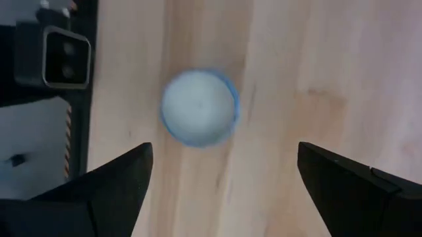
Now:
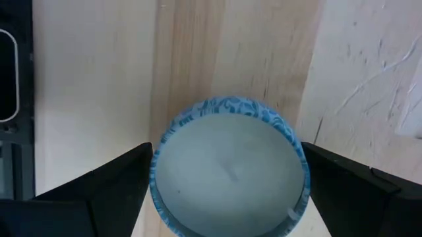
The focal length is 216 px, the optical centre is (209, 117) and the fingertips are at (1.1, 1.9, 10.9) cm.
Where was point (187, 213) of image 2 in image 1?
[179, 128]
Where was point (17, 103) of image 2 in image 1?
[87, 76]
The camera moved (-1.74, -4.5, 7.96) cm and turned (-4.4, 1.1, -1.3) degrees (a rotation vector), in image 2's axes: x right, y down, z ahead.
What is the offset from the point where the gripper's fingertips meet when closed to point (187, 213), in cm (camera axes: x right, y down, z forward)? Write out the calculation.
Match in image 1: (179, 128)
Lens distortion: small
With the camera's turn undone = (179, 128) rotated by (4.4, -1.1, 1.3) degrees = (175, 111)
Shift in y = 111 - 213 = -102 px
Pixels from centre = 111 - 117 = -6 px
Depth = (focal length * move down - pixels from centre * move ahead) / shift = (216 * (-4.5) - (-6) * 7.96) / (-102) = (-972 - (-47.76)) / (-102) = -924.24 / (-102) = 9.1 cm
Right of the camera = (x - centre x) * depth / focal length = (187 - 209) * 9.1 / 216 = -0.9 cm
Down from the camera = (y - centre y) * depth / focal length = (213 - 117) * 9.1 / 216 = 4.0 cm
From the fingertips = (right, down, depth) - fingertips = (-0.9, 4.0, 9.1) - (1.1, 1.9, 10.9) = (-2.0, 2.1, -1.8) cm
Between the fingers? maybe
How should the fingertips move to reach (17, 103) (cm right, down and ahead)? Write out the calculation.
Match in image 1: (87, 76)
Lens distortion: small
With the camera's turn undone = (87, 76) rotated by (4.4, -1.1, 1.3) degrees = (80, 55)
Shift in x = 80 - 17 = 63 px
Pixels from centre = 80 - 209 = -129 px
Depth = (focal length * move right - pixels from centre * move ahead) / shift = (216 * (-1.74) - (-129) * 7.96) / 63 = (-375.84 - (-1026.84)) / 63 = 651 / 63 = 10.3 cm
Right of the camera ≈ -9.3 cm
Down from the camera ≈ -0.7 cm
From the fingertips = (right, down, depth) - fingertips = (-9.3, -0.7, 10.3) - (1.1, 1.9, 10.9) = (-10.4, -2.6, -0.6) cm
Between the fingers? no
